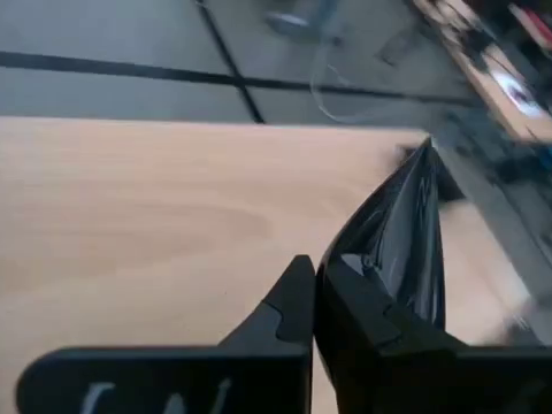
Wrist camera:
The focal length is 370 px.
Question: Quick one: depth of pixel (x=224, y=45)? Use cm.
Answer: 196 cm

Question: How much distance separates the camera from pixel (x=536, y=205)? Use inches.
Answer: 124 in

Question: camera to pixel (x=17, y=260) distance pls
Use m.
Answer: 0.14 m

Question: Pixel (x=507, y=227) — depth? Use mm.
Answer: 2639 mm

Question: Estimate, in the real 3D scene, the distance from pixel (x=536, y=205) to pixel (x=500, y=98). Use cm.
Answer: 220 cm

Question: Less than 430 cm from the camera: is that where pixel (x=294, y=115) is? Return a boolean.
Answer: true

